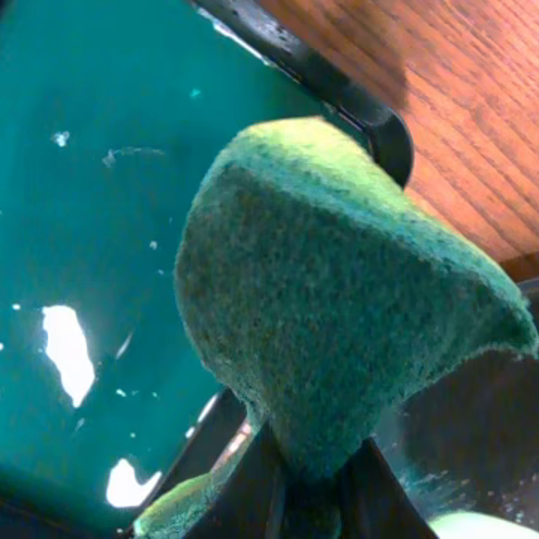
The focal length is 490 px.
(1) Width across the dark green sponge seen at (340, 297), please.
A) 24mm B) 47mm
Solution: B
(2) depth of the dark green sponge seen at (340, 297)
A) 74mm B) 34mm
Solution: A
